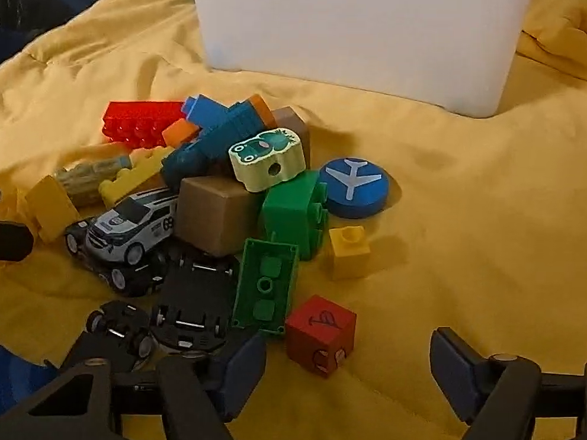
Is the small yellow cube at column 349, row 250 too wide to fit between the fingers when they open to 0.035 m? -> No
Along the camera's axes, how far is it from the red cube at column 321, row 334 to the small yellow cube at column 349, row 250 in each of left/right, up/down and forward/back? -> 0.01 m to the right, 0.03 m up, 0.03 m forward
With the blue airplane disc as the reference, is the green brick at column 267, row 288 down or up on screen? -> Down
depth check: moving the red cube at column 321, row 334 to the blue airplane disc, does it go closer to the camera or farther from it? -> Farther
